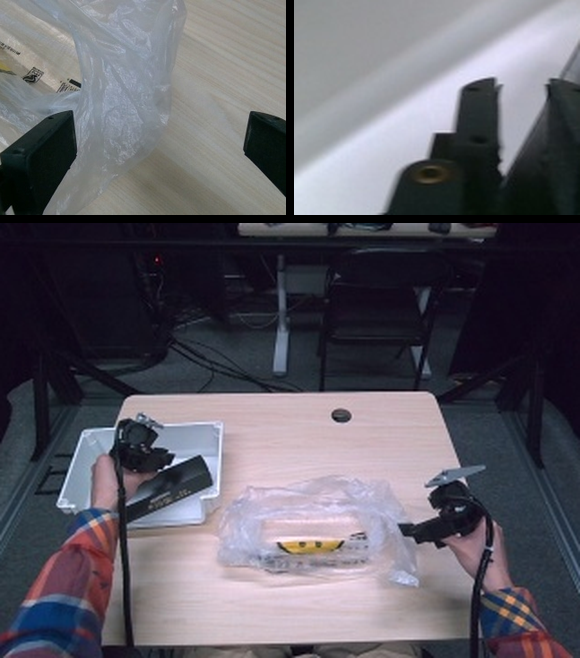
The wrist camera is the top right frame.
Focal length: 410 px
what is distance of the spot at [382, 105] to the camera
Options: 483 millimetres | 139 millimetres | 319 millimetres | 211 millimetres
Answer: 211 millimetres
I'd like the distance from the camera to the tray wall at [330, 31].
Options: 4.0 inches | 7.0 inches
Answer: 7.0 inches
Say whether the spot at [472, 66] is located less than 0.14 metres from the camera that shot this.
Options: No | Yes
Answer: No
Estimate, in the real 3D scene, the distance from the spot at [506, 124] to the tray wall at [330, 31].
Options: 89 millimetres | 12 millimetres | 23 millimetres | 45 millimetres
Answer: 89 millimetres
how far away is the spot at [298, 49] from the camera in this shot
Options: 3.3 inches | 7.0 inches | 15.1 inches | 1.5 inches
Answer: 7.0 inches
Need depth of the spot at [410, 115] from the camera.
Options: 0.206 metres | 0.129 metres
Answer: 0.206 metres
